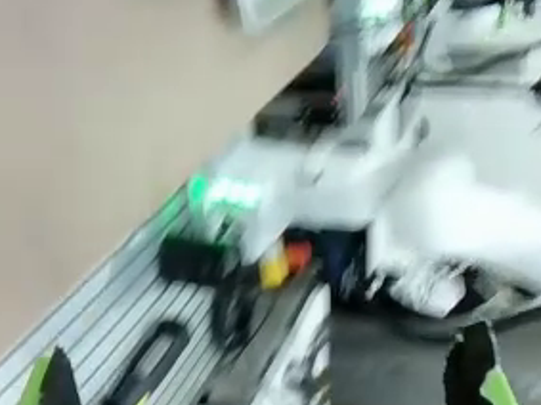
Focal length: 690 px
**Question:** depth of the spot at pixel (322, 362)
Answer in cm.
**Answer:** approx. 140.4 centimetres

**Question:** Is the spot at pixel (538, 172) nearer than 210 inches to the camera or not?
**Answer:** yes

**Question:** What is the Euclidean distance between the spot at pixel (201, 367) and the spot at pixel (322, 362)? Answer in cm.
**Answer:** approx. 39.7 centimetres

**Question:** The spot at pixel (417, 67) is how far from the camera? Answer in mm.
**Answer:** approx. 2577 millimetres

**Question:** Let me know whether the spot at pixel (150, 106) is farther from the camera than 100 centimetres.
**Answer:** no

